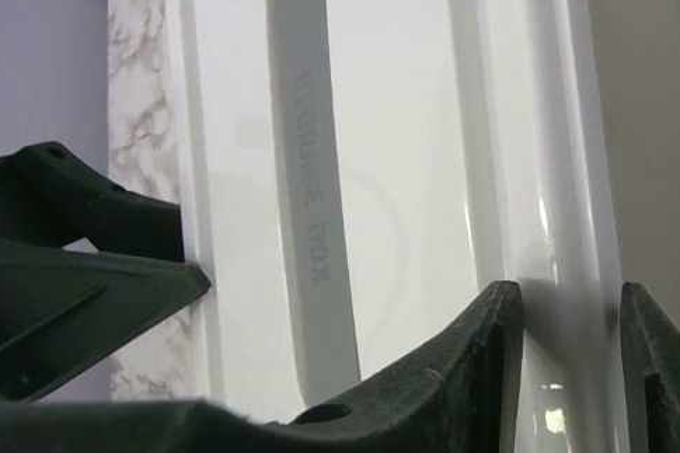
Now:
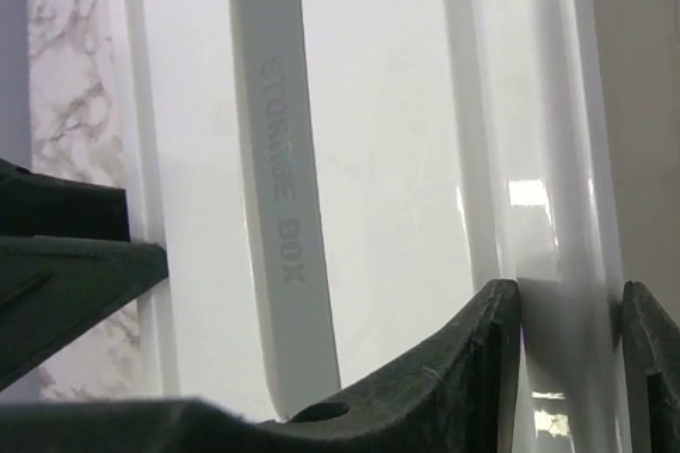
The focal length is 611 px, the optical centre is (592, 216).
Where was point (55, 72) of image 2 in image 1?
[128, 88]
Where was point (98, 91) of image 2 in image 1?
[162, 104]
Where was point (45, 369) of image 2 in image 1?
[116, 355]
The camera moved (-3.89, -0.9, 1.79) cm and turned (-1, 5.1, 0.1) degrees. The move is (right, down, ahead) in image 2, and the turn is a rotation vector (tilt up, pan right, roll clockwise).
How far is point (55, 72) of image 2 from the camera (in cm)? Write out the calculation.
Match in image 1: (128, 88)
Lens distortion: too large to triangulate
Estimated depth: about 62.3 cm
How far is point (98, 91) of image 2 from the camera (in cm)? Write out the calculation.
Match in image 1: (162, 104)
Lens distortion: too large to triangulate
Estimated depth: about 57.9 cm
